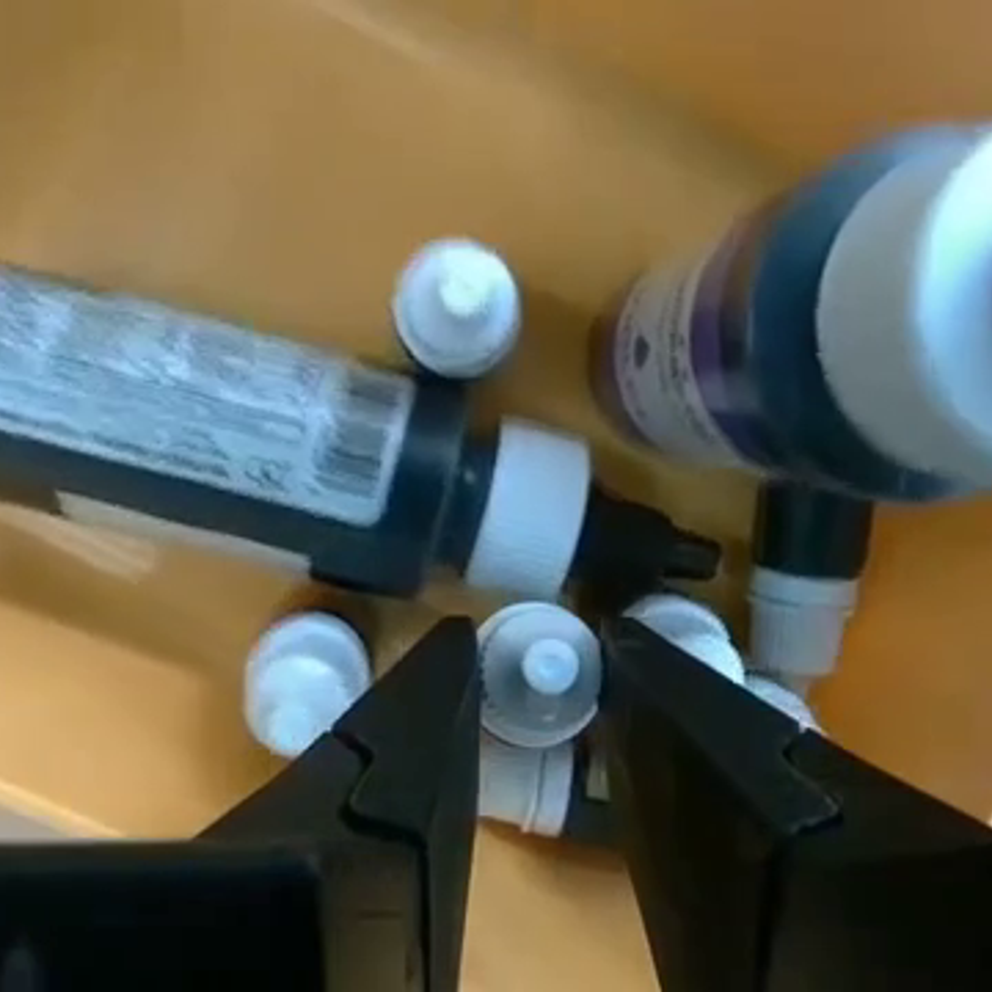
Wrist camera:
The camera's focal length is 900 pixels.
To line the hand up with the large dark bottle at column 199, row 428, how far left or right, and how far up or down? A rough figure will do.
46 mm to the left; 22 mm up

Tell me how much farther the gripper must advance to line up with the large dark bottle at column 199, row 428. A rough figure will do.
about 20 mm

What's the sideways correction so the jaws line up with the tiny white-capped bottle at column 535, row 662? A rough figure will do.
2 mm to the left

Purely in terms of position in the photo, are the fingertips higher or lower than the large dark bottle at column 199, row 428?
lower

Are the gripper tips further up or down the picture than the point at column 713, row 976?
up

